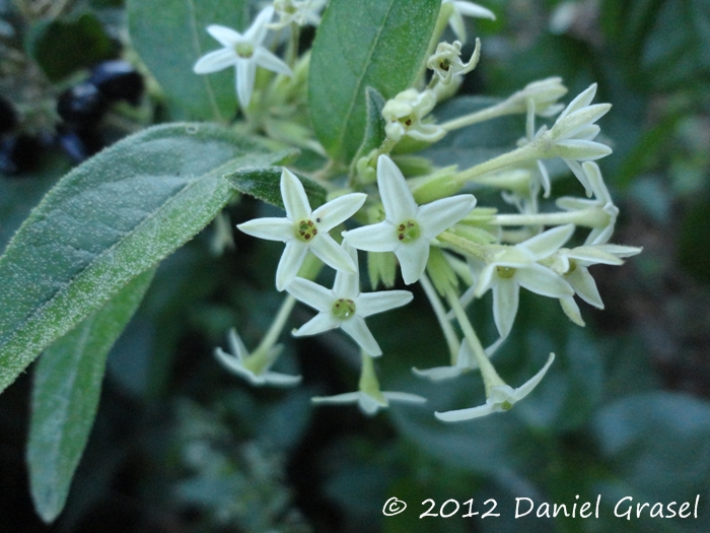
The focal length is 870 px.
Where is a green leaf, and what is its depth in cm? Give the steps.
Position in the image: (72, 397)
Endpoints: (38, 513), (151, 269)
Apparent size = √((151 − 38)² + (513 − 269)²) = 269 px
Real size ≈ 3.4 cm
Distance = focal length × real size / apparent size = 870 × 3.4 / 269 = 11.0 cm
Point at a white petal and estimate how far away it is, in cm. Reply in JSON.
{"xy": [395, 192], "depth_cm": 9.1}
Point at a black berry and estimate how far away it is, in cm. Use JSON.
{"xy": [118, 81], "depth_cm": 12.6}
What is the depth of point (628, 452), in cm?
16.4
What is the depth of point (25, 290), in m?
0.088
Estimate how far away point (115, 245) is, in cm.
9.0
